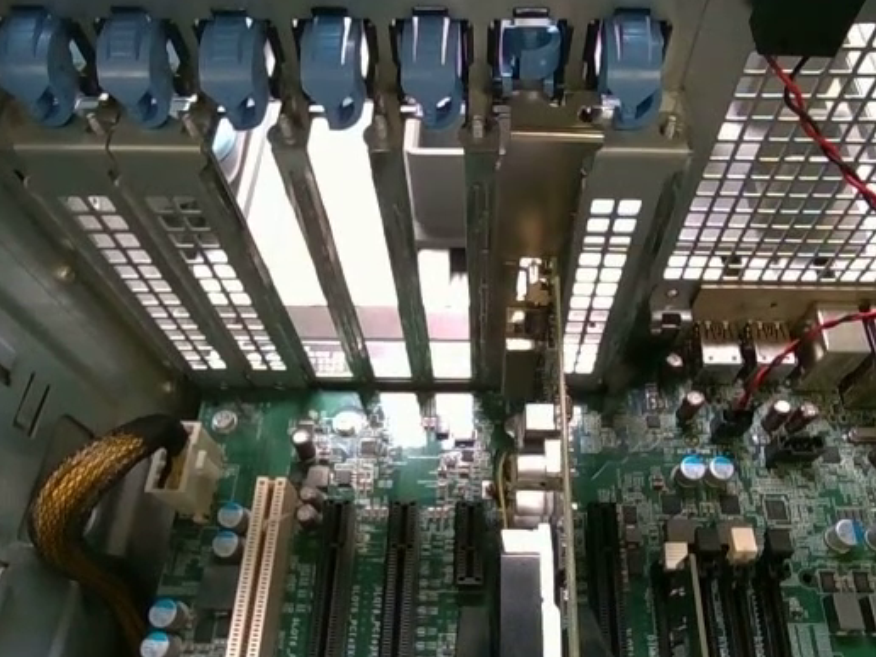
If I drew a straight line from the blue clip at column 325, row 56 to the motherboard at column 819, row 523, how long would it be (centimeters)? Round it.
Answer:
19 cm
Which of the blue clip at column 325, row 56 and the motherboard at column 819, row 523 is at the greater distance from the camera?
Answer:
the motherboard
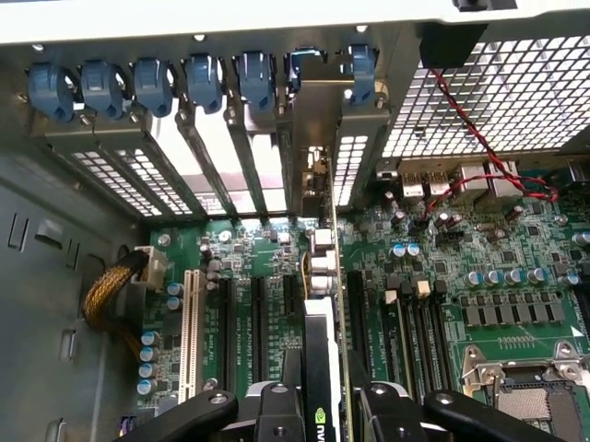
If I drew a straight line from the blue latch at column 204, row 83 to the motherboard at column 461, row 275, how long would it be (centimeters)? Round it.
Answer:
19 cm
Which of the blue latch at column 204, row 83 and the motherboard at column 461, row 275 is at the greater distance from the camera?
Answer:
the motherboard
